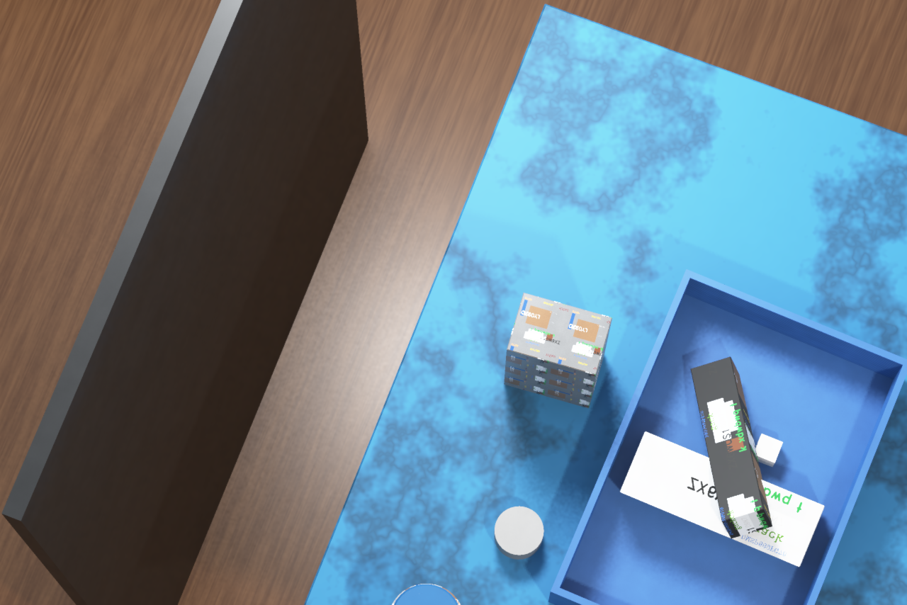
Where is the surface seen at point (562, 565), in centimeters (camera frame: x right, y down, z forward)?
(11.4, 27.7, 321.8)

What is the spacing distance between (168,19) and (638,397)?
132.6cm

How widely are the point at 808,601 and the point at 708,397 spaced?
24.4 cm

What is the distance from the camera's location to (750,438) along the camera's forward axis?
325.2 centimetres

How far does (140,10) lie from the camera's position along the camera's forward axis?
433.5 cm

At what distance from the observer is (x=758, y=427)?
3.327 m

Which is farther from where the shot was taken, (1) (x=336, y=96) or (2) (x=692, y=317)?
(1) (x=336, y=96)

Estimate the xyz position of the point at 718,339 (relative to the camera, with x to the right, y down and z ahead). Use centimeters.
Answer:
(29.0, 4.1, 335.1)

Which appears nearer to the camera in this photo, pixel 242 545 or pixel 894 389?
pixel 894 389

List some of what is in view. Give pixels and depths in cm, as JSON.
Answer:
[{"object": "box", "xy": [556, 350], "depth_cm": 317.8}]

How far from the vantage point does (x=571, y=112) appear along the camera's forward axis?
3417mm

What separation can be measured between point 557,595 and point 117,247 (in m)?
0.617

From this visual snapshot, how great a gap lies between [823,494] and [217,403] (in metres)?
0.870

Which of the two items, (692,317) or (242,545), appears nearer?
(692,317)

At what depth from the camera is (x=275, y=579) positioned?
4.140m

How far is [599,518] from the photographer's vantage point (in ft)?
10.835

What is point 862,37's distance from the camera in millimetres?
4327

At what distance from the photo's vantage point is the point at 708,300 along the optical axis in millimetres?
3346
